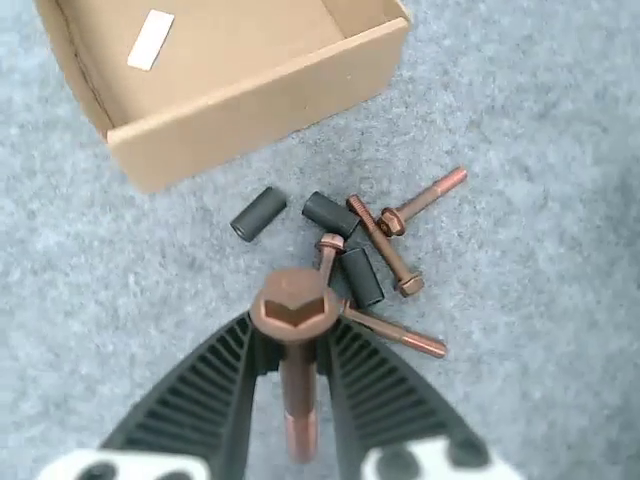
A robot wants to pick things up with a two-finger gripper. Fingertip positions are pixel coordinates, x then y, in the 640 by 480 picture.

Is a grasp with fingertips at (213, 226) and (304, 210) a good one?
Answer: No

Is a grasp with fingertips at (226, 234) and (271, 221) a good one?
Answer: No

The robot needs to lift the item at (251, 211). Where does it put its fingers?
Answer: [[225, 249], [292, 189]]

